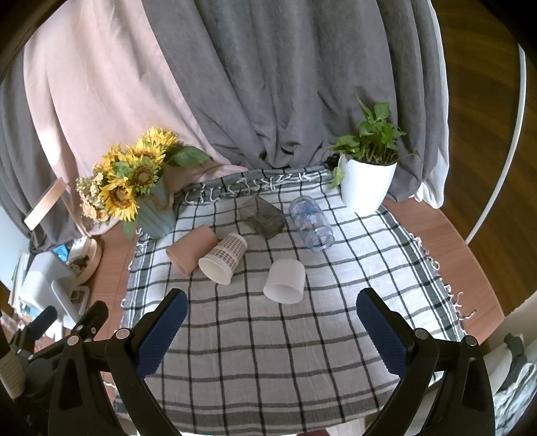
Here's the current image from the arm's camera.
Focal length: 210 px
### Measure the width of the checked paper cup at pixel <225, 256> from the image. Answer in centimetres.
6.0

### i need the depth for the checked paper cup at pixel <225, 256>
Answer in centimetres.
37.9

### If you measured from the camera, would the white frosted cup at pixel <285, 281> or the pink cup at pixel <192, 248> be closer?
white frosted cup

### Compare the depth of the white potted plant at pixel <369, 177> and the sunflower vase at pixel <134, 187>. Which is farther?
white potted plant

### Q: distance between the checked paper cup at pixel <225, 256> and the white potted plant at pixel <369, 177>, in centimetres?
34.2

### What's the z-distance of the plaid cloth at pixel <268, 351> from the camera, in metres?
0.303

